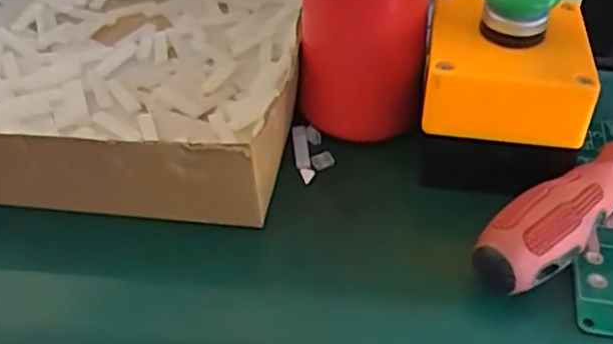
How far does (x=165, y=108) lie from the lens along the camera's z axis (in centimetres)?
36.7

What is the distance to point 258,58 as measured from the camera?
39.5 cm

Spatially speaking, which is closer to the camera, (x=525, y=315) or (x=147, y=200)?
(x=525, y=315)

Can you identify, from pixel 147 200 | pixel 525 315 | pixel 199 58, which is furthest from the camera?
pixel 199 58

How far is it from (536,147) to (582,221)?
0.147ft

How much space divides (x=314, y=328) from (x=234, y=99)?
142 millimetres

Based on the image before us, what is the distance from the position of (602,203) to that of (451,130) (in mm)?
71

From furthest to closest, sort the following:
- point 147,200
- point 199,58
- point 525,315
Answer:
point 199,58, point 147,200, point 525,315

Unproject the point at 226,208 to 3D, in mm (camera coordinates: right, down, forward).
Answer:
(-33, 16, 291)

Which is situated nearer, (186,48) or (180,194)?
(180,194)

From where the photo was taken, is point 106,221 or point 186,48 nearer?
point 106,221

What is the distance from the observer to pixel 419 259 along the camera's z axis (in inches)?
11.61

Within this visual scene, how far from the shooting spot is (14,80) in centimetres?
36.5

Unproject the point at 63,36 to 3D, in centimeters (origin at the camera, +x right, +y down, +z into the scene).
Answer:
(-14.0, -7.8, 41.2)

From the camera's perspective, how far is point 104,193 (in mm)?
298

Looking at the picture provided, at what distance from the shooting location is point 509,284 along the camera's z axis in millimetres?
249

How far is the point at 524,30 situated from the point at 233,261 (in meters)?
0.160

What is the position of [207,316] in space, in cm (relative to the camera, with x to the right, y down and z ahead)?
(-4.0, 5.9, 28.1)

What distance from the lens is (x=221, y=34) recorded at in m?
0.425

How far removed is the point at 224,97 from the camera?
37.2cm

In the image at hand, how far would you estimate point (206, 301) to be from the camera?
0.282m

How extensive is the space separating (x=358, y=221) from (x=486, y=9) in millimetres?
111

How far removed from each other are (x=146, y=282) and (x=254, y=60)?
0.157m
